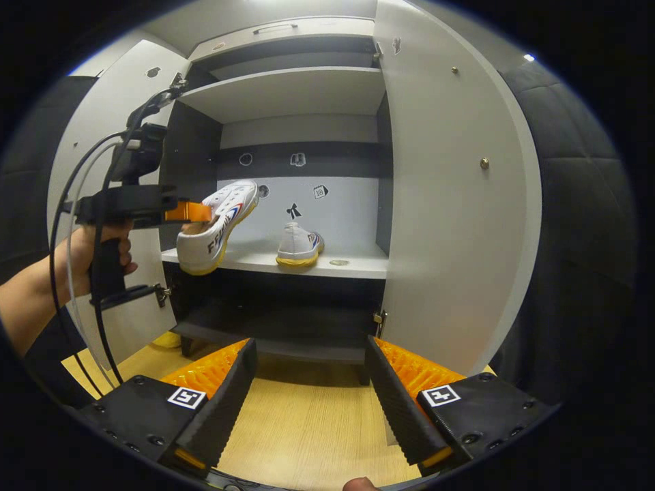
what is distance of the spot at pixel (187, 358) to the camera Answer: 421 millimetres
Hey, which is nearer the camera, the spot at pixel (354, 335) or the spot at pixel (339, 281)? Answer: The spot at pixel (354, 335)
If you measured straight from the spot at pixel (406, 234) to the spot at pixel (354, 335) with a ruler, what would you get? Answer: 338 millimetres
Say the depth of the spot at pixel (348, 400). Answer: 342 millimetres
